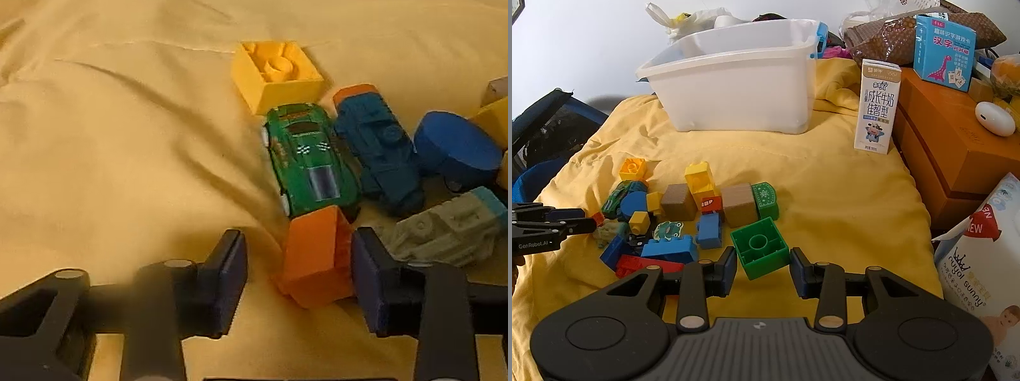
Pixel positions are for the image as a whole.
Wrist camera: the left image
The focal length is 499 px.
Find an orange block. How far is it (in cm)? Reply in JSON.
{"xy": [315, 265], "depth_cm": 15.2}
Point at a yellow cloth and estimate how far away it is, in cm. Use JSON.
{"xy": [45, 70], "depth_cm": 23.5}
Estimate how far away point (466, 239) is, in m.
0.17
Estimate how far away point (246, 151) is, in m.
0.21
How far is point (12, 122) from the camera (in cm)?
20.8
